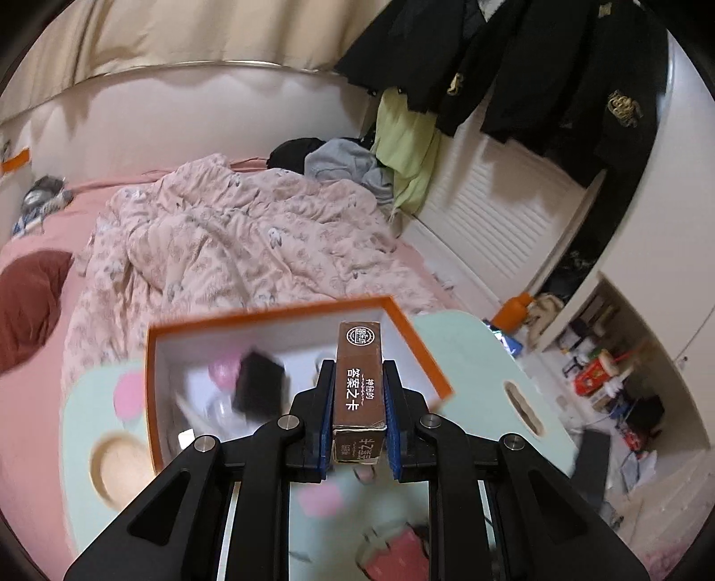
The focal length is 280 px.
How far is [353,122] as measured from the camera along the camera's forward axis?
4.146 ft

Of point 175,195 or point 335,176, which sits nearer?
point 175,195

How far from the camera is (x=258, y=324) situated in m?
0.242

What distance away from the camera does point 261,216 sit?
81.7 cm

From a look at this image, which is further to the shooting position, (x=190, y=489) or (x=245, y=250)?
(x=245, y=250)

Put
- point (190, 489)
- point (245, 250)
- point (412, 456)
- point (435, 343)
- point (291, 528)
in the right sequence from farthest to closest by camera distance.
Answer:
point (245, 250), point (435, 343), point (291, 528), point (412, 456), point (190, 489)

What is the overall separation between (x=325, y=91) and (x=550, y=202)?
113.8 cm

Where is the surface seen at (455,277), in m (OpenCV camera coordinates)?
(0.357, -0.082, 0.947)

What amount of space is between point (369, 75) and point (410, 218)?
2.165 ft

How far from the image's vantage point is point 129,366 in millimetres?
213

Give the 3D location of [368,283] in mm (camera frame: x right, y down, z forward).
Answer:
(31, -44, 722)

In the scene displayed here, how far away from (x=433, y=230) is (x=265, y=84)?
1026 mm

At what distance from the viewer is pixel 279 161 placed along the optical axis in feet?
3.717

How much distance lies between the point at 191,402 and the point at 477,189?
37.36 inches

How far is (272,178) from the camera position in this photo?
1.014 metres

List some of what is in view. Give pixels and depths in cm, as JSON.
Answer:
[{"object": "orange container", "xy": [286, 313], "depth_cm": 24.8}]

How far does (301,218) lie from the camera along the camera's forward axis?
2.588ft

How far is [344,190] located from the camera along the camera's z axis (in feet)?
3.598
